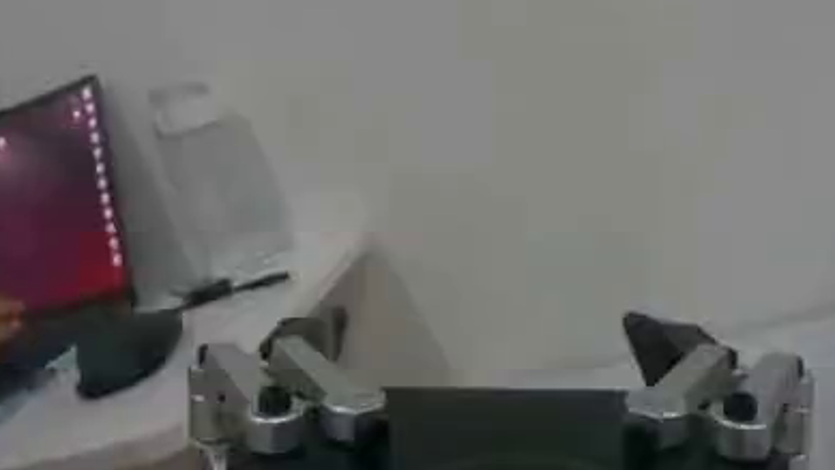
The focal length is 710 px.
**Question:** Tell me the distance between the camera and the mouse. Give it in centimeters.
**Answer:** 52.1 centimeters.

**Question:** Please tell me how long the mouse is. Give it in centimeters.
**Answer:** 8.1 centimeters.

